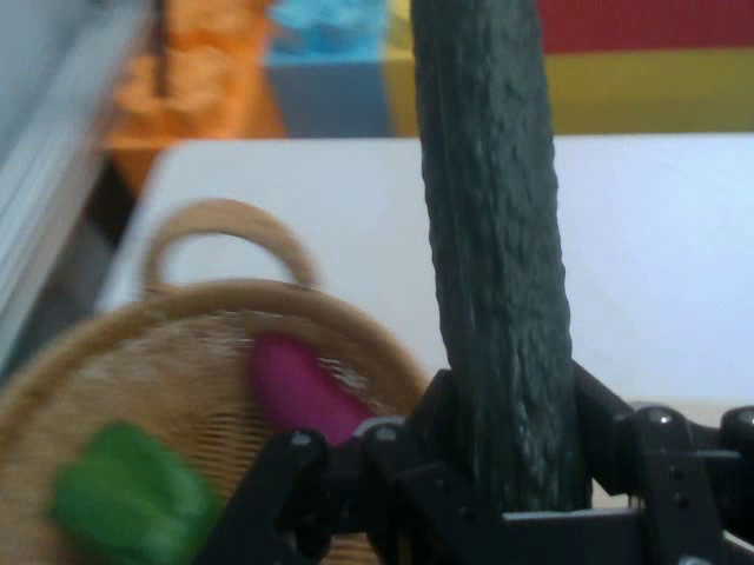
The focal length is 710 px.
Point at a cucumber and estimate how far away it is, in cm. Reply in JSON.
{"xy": [495, 236], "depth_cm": 15.0}
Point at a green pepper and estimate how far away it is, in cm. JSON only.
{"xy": [130, 494], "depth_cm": 35.0}
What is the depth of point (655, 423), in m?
0.131
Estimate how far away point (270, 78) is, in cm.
89.3
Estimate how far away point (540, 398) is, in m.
0.149
